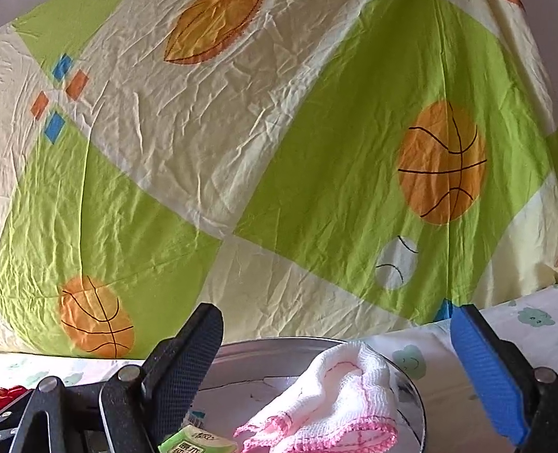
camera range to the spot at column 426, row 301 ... 15.6 inches.
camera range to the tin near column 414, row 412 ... 6.1 inches.
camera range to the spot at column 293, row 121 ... 14.5 inches.
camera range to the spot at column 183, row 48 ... 14.6 inches.
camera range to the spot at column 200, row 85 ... 14.7 inches.
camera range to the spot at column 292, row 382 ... 12.3 inches.
